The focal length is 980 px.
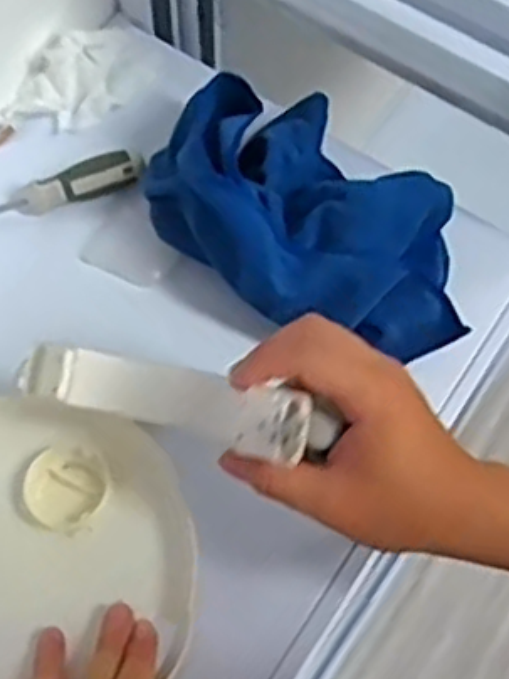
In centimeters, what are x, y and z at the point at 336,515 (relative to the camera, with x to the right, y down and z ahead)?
(4.0, 8.4, 47.4)

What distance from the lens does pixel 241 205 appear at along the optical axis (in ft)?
2.000

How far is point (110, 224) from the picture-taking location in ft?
2.323

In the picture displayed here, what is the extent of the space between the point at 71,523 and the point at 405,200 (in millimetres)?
299

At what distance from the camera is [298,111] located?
2.321 ft

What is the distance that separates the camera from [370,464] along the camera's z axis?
18.30 inches

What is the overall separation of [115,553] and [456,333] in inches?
10.27

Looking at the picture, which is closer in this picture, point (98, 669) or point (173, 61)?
point (98, 669)

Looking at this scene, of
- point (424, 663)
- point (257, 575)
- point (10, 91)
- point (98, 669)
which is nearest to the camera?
point (98, 669)

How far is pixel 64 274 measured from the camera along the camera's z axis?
707mm

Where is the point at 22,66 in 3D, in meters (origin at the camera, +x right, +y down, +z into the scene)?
(-0.178, -0.210, 0.745)

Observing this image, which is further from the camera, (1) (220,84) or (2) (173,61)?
(2) (173,61)

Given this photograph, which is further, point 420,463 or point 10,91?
point 10,91

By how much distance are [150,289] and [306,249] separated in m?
0.127

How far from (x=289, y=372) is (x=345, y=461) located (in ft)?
0.164

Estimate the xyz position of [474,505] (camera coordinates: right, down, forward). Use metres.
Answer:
(0.107, 0.080, 0.475)

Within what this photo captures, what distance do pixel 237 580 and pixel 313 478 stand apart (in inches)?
6.19

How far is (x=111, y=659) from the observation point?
51.7 centimetres

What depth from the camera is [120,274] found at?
69.6 cm

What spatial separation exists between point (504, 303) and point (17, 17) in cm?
42.3

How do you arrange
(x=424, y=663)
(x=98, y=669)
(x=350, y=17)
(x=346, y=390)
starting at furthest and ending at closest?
(x=424, y=663) > (x=350, y=17) > (x=98, y=669) > (x=346, y=390)

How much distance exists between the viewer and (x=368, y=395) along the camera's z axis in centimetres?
45.8

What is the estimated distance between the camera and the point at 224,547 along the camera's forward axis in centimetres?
60.6
